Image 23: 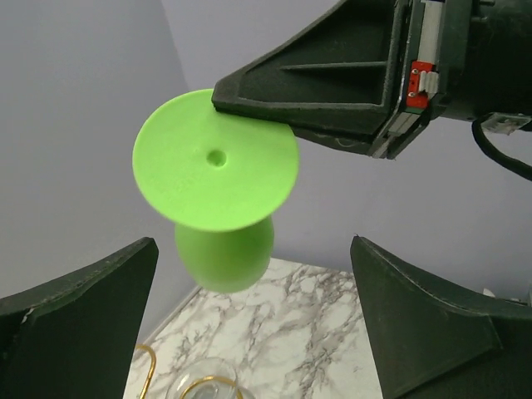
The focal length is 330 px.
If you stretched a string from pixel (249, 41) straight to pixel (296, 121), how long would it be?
The distance is about 60.0 cm.

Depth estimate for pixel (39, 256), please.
Roughly 55.0 cm from the viewpoint.

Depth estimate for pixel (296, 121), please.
The camera is 15.2 cm from pixel (296, 121).

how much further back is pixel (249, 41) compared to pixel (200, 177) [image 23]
Pixel (249, 41) is farther by 52.2 cm.

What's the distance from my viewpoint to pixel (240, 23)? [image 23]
Approximately 66.0 cm.

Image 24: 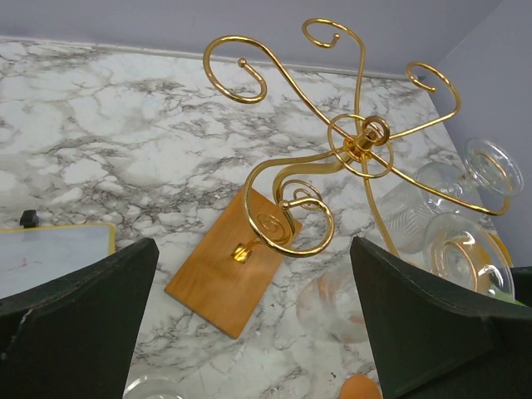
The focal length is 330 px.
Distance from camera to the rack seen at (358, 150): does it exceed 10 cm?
yes

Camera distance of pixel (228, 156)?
That's 58.0 cm.

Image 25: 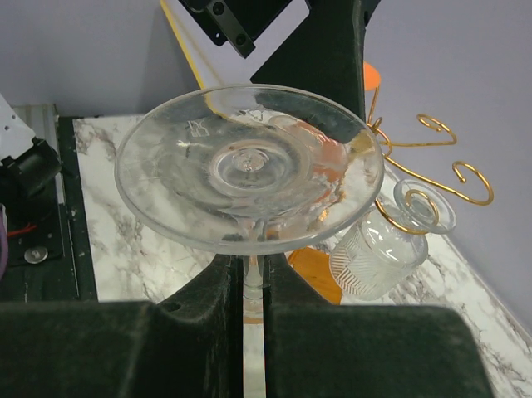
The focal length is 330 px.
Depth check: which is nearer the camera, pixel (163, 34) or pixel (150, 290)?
Pixel (150, 290) is closer.

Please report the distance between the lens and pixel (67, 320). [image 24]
Its depth is about 8.3 cm.

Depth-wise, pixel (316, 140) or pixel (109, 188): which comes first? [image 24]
Pixel (109, 188) is closer to the camera.

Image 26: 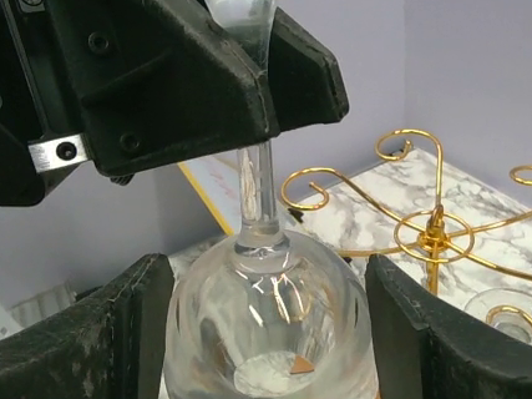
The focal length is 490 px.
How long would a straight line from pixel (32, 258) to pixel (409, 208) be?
Roughly 64.5 cm in a straight line.

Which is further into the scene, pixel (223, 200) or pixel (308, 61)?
Pixel (223, 200).

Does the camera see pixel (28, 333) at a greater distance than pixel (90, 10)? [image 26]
no

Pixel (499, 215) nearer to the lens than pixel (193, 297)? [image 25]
no

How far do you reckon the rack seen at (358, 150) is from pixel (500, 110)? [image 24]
Close to 73.1 cm.

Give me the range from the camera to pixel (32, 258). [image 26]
The depth is 80.4 cm.

